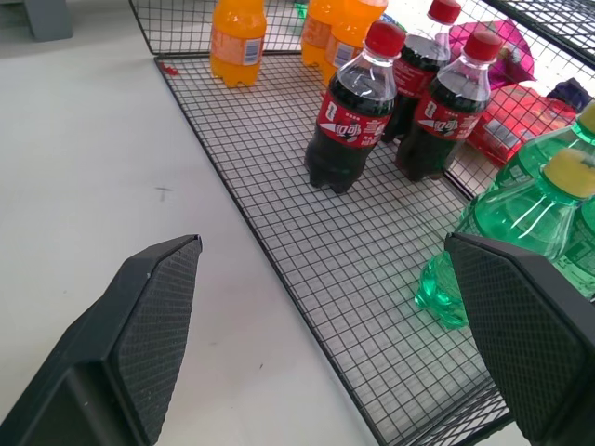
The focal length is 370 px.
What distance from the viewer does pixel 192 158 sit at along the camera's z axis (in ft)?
1.173

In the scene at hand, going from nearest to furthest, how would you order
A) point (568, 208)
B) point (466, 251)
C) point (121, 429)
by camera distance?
point (121, 429), point (466, 251), point (568, 208)

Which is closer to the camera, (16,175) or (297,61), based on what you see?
(16,175)

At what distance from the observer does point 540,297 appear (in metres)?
0.067

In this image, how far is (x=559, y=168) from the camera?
207 millimetres

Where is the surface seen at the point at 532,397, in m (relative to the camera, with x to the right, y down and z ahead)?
(0.045, 0.033, 0.068)

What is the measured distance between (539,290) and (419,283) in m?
0.247

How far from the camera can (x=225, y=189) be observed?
0.341m

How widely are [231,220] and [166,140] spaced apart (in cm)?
11.8

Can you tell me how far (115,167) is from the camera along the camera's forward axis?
326 mm

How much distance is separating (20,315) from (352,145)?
277 mm

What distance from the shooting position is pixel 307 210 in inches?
13.74

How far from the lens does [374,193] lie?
0.389 m

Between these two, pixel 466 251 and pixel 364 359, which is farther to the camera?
pixel 364 359

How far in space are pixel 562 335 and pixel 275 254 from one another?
253 millimetres

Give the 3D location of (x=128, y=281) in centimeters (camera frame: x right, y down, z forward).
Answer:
(-3.2, 1.2, 7.1)

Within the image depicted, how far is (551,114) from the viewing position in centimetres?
51.6

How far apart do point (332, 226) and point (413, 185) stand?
0.129 meters

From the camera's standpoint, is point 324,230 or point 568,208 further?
point 324,230

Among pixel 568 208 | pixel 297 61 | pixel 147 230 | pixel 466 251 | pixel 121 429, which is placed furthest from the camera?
pixel 297 61

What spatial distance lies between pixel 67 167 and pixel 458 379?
1.197ft

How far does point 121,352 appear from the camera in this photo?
5.8cm

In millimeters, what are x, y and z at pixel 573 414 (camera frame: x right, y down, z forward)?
(47, 33, 61)
